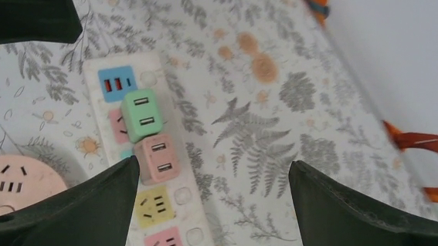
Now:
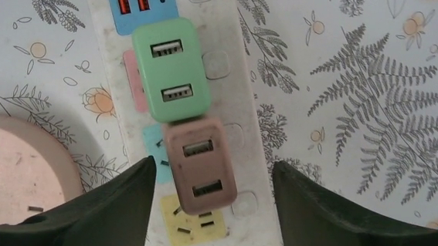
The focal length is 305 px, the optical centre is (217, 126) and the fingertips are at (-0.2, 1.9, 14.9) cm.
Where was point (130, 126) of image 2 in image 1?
[113, 152]
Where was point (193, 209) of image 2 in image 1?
[158, 178]
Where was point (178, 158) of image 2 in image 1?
[149, 152]
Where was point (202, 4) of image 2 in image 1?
[150, 86]
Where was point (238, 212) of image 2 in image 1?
[180, 200]
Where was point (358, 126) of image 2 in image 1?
[243, 152]
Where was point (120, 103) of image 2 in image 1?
[107, 139]
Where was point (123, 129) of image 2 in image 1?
[109, 153]
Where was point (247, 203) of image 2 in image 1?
[184, 194]
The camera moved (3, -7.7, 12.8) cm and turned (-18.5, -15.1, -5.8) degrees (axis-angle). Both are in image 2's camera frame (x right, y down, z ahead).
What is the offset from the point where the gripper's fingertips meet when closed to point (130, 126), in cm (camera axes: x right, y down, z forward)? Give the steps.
Same point in image 1: (113, 152)
Lens distortion: small
With the camera's turn undone = (113, 152) rotated by (18.5, 15.1, 5.8) degrees = (199, 46)
Shift in y = 46 - 126 = -80 px
Pixels from centre = 46 - 126 = -80 px
Depth = (focal length * move down - pixels from centre * move ahead) / shift = (305 * (-7.7) - (-80) * 12.8) / (-80) = (-2348.5 - (-1024)) / (-80) = -1324.5 / (-80) = 16.6 cm
Right of the camera = (x - centre x) * depth / focal length = (130 - 217) * 16.6 / 305 = -4.7 cm
Down from the camera = (y - centre y) * depth / focal length = (126 - 126) * 16.6 / 305 = 0.0 cm
Offset = (right, down, depth) - fingertips = (-4.7, 0.0, 16.6) - (-0.2, 1.9, 14.9) = (-4.5, -1.9, 1.7) cm
If I closed now, would that point be between the fingertips? no
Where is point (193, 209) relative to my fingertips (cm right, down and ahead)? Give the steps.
Same point in image 1: (158, 178)
Lens distortion: small
With the camera's turn undone = (158, 178) rotated by (18.5, 15.1, 5.8) degrees = (240, 76)
Shift in y = 76 - 209 = -133 px
Pixels from centre = 76 - 126 = -50 px
Depth = (focal length * move down - pixels from centre * move ahead) / shift = (305 * (-7.7) - (-50) * 12.8) / (-133) = (-2348.5 - (-640)) / (-133) = -1708.5 / (-133) = 12.8 cm
Right of the camera = (x - centre x) * depth / focal length = (193 - 217) * 12.8 / 305 = -1.0 cm
Down from the camera = (y - centre y) * depth / focal length = (209 - 126) * 12.8 / 305 = 3.5 cm
Offset = (right, down, depth) - fingertips = (-1.0, 3.5, 12.8) - (-0.2, 1.9, 14.9) = (-0.8, 1.6, -2.1) cm
If I closed now, would that point be between the fingertips? maybe
